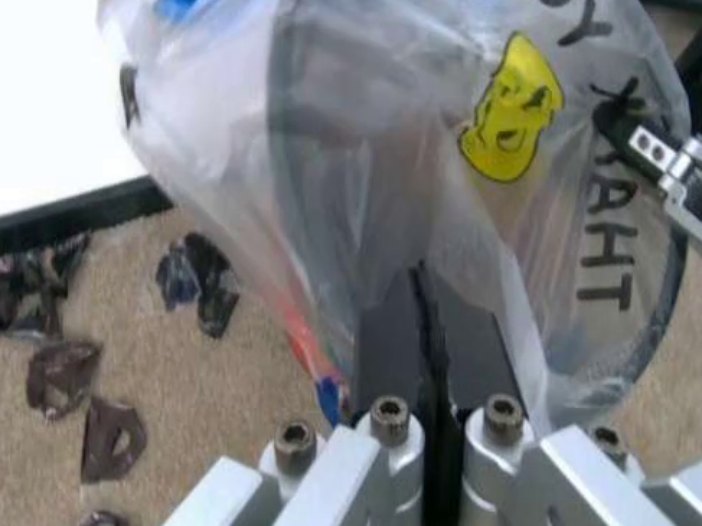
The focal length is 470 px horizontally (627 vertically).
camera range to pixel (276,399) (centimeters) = 54.6
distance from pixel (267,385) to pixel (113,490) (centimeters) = 17.4
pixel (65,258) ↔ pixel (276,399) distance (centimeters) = 27.3
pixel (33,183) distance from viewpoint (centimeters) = 50.7
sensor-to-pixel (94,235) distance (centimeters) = 57.9
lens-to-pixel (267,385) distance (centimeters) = 55.2
